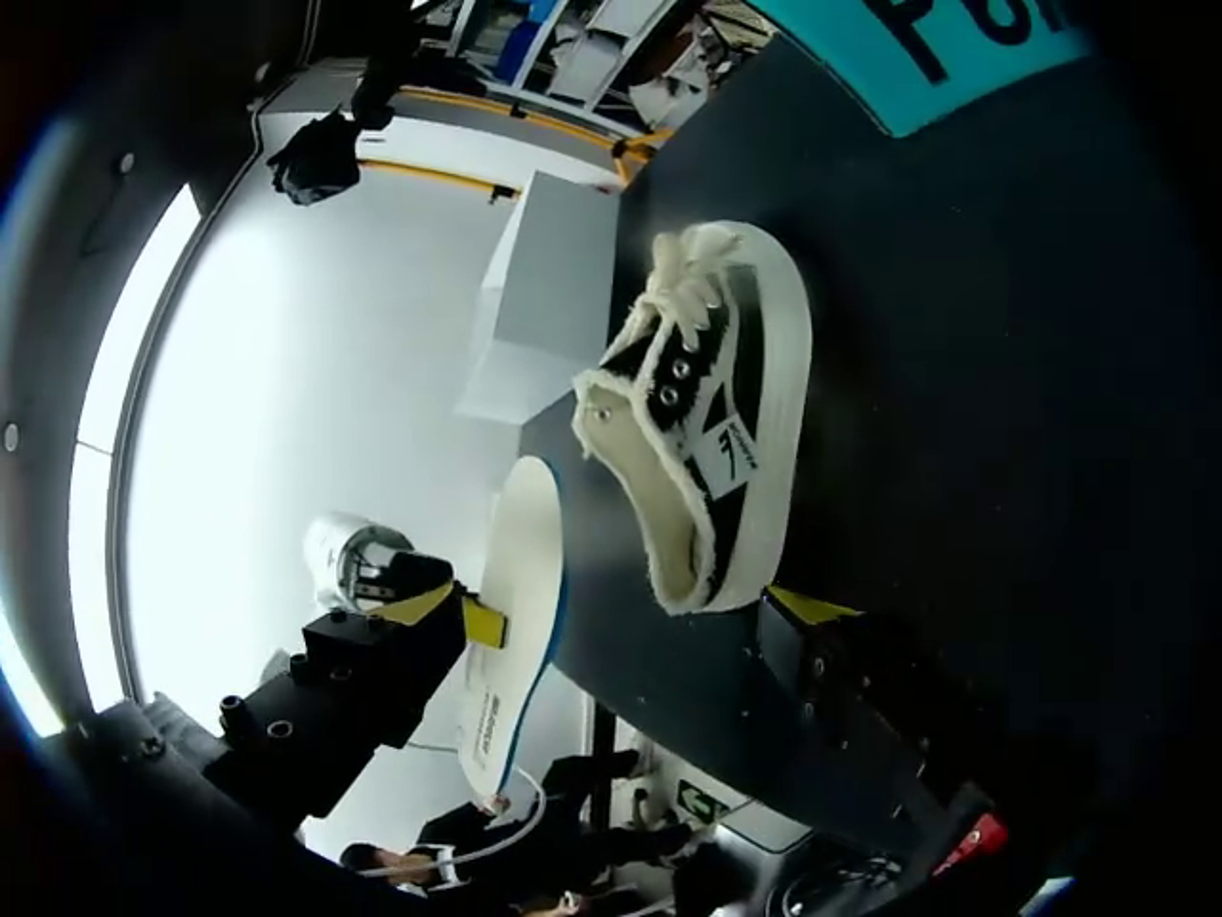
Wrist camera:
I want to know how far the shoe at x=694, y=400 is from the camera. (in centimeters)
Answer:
About 19.8 centimeters from the camera.
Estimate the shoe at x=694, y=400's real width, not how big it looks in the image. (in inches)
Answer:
About 5.1 inches.
